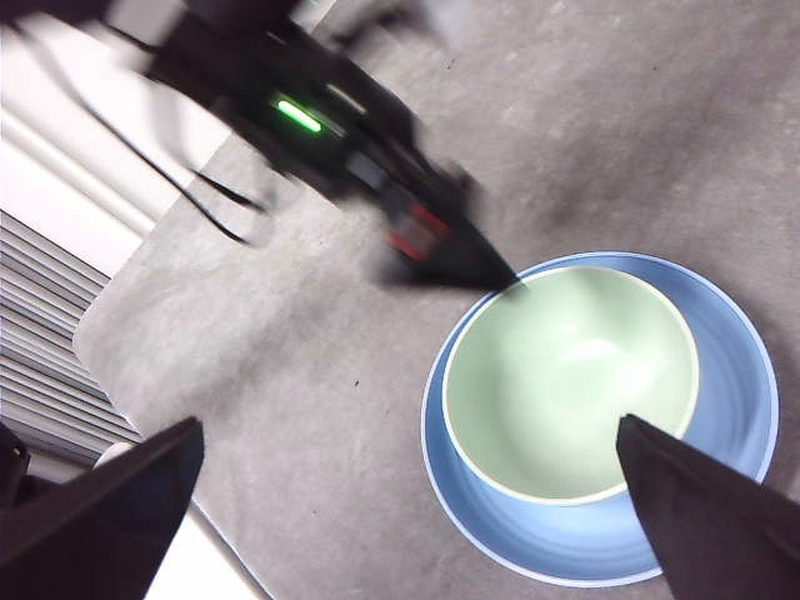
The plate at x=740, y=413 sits 24.4 cm from the gripper's fingertips.
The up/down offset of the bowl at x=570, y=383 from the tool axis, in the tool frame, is 10.3 cm down.
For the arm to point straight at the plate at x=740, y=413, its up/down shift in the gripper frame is 9.0 cm down.
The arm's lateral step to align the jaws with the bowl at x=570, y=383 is 9.9 cm right.
